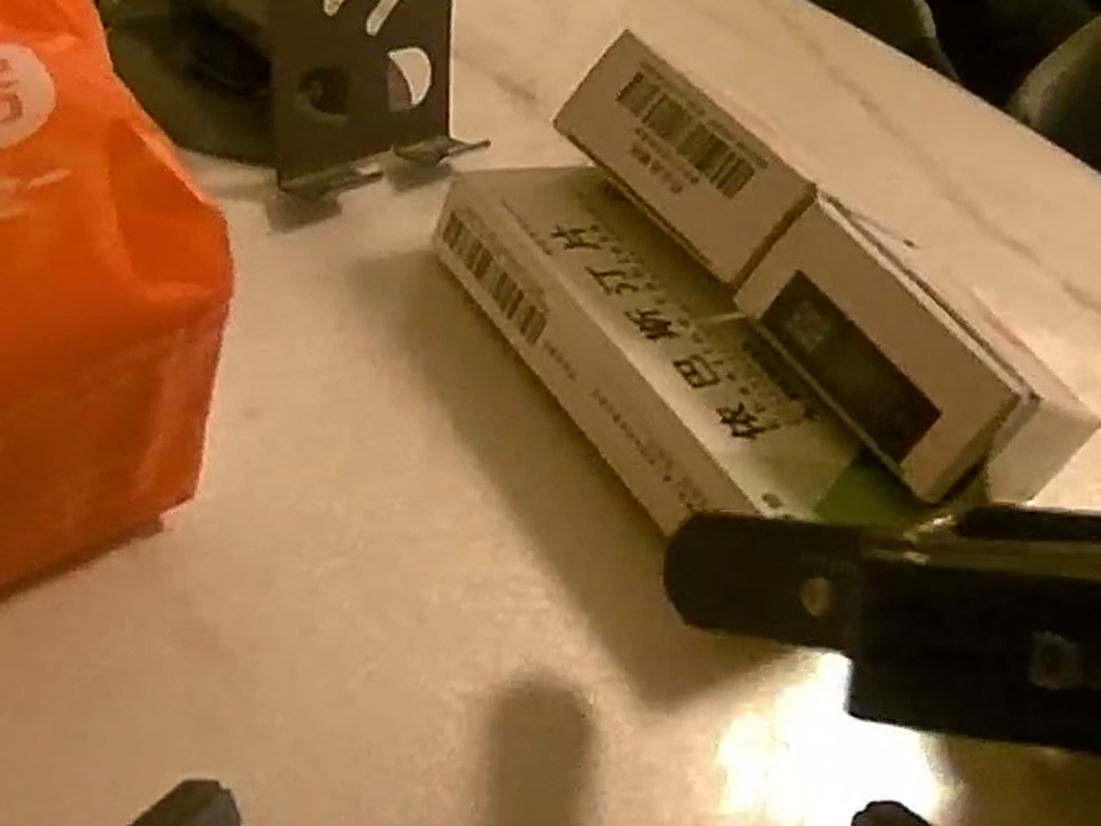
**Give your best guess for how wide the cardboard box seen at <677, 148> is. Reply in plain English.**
Side to side, the width of the cardboard box seen at <677, 148> is about 28mm.

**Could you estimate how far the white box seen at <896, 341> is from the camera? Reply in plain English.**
The photo places the white box seen at <896, 341> at a depth of 220mm.

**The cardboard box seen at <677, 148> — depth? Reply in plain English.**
The cardboard box seen at <677, 148> appears at a camera distance of 241mm.

